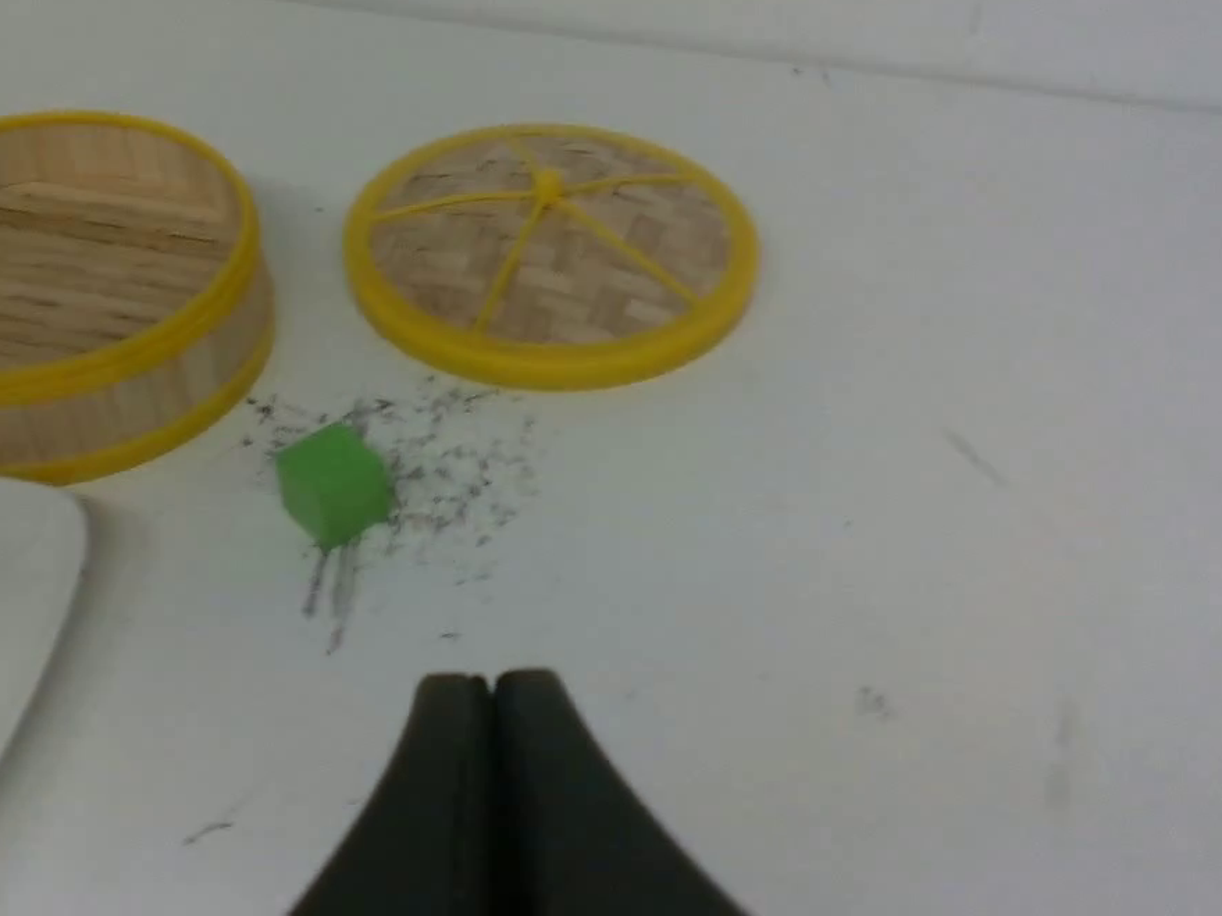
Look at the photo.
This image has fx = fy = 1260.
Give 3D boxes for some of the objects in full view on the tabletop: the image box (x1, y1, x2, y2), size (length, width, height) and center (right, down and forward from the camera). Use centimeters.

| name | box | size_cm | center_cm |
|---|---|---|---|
| green cube | [275, 423, 395, 550] | [3.8, 3.5, 3.5] | [-11.8, 1.4, 53.0] |

